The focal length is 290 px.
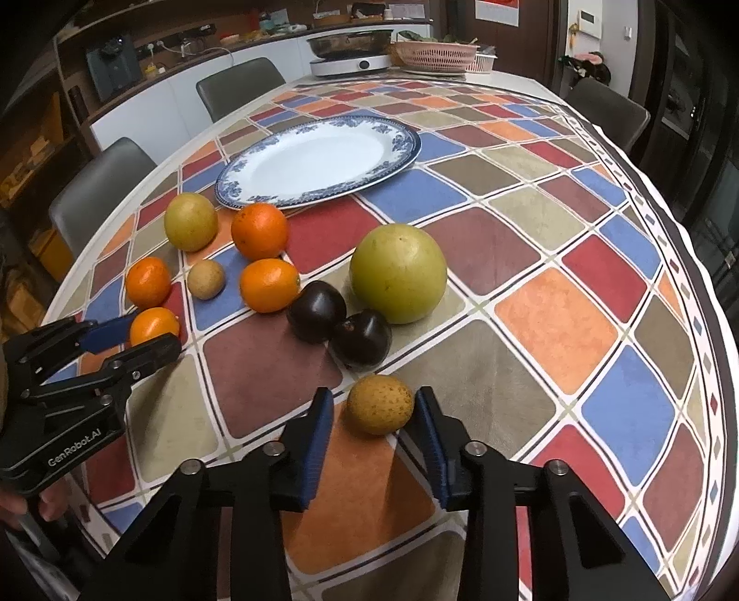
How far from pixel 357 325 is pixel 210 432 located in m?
0.097

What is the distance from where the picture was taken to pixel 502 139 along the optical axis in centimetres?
27.6

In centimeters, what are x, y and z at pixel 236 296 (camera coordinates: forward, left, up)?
(17.0, 9.0, 1.4)

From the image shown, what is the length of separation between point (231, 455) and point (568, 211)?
30.1cm

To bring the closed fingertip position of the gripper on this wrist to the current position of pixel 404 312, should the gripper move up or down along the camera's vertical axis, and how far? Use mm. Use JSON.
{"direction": "up", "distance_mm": 39}

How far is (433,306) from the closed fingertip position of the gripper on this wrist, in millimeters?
51

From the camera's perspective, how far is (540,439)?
10.9 cm

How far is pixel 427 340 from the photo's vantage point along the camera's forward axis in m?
0.143

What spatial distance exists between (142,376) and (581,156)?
1.647 feet

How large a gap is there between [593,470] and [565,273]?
0.410ft

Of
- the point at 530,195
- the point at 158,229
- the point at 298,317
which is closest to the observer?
the point at 298,317

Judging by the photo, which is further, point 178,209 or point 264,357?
point 178,209

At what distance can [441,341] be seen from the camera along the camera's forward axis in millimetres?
141

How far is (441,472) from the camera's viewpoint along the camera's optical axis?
0.238 feet

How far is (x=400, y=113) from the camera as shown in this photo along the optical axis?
33.6cm

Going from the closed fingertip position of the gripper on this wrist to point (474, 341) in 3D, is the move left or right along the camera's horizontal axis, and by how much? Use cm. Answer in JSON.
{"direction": "right", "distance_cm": 5.0}

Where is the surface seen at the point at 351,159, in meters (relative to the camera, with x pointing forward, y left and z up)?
(0.249, 0.022, 0.156)

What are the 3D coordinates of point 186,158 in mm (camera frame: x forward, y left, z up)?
(364, 332, 284)

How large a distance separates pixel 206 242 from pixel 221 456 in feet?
0.545

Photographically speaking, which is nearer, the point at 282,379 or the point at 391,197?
the point at 282,379

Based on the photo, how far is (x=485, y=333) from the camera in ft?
0.465

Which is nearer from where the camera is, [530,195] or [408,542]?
[408,542]

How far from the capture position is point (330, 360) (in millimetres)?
141

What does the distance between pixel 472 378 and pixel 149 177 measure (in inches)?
23.48

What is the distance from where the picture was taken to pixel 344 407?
0.128 m

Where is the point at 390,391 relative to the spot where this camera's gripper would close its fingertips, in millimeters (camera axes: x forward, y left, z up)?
(-21, -5, 8)

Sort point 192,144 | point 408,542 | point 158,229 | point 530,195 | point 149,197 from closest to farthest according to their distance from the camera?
1. point 408,542
2. point 530,195
3. point 158,229
4. point 149,197
5. point 192,144
